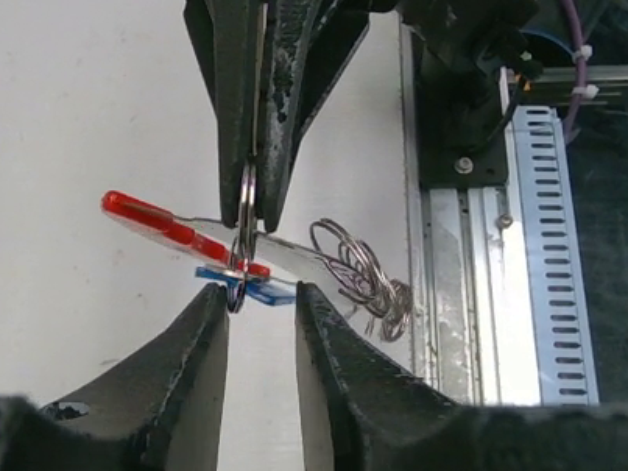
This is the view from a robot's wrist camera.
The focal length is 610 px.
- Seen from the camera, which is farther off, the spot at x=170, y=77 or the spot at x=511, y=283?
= spot at x=170, y=77
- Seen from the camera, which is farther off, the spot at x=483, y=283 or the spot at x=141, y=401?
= spot at x=483, y=283
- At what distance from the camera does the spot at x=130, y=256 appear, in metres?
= 0.497
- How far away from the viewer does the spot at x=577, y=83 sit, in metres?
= 0.521
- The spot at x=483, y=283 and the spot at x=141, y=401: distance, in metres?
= 0.428
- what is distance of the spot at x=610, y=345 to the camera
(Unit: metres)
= 0.457
